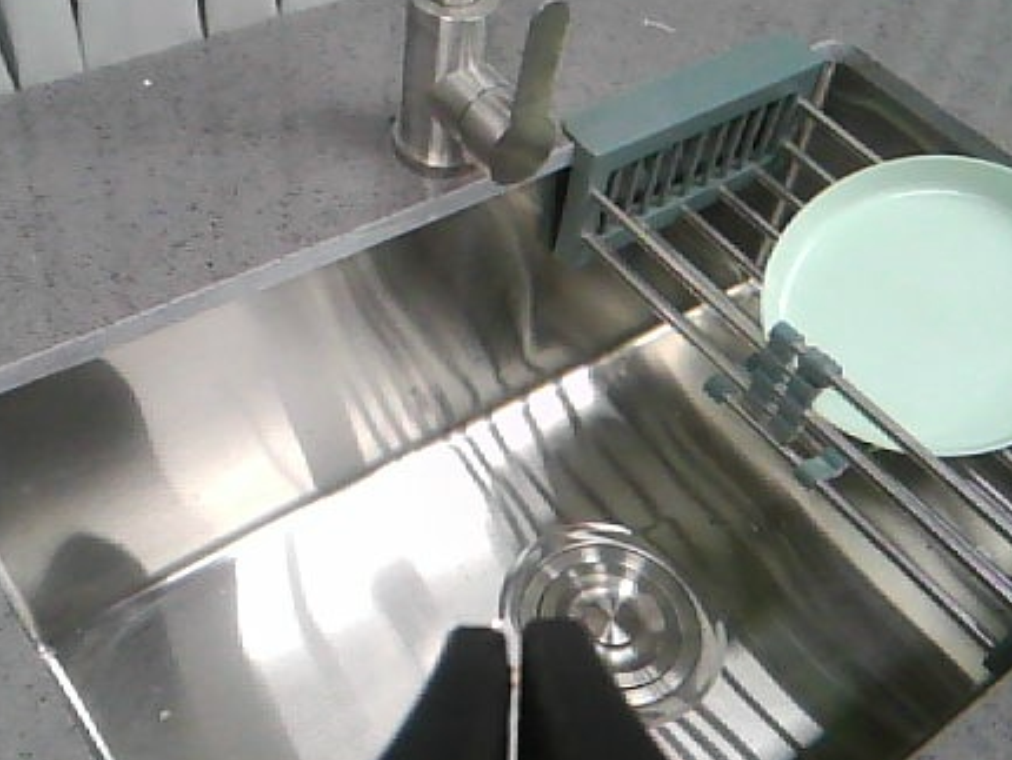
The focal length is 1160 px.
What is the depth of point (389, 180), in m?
0.61
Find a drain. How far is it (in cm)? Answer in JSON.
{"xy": [608, 620], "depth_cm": 70.0}
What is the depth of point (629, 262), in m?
0.74
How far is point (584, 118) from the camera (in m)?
0.66
